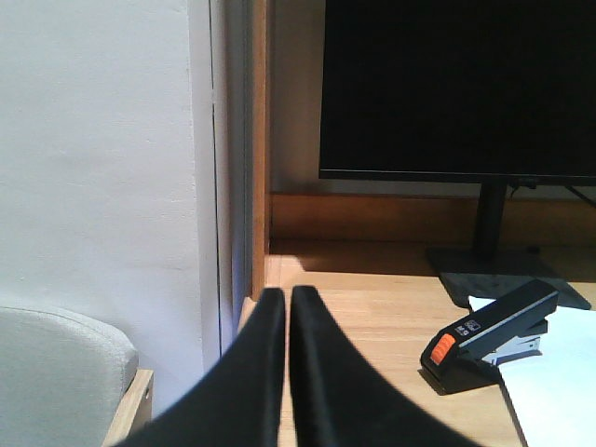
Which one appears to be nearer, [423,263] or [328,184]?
[423,263]

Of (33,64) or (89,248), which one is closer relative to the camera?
(33,64)

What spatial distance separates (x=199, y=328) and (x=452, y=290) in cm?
33.7

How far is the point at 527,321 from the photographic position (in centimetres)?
45.9

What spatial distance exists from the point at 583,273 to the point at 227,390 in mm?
773

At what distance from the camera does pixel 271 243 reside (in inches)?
30.67

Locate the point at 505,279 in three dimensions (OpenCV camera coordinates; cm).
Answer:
(30.4, 10.4, 65.1)

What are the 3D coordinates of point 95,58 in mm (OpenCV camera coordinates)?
(-205, -158, 499)

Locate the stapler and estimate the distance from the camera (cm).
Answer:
(491, 333), 44.8 cm

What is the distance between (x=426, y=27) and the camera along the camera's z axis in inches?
21.32

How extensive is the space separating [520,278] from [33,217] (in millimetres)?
642

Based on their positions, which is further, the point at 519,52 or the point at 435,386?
the point at 519,52

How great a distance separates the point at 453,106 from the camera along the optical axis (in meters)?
0.565

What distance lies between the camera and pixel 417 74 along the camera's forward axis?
1.824ft

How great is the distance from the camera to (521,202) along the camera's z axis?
769mm

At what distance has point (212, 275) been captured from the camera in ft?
2.096

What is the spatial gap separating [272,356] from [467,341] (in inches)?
16.11

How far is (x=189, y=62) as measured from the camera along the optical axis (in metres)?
0.501
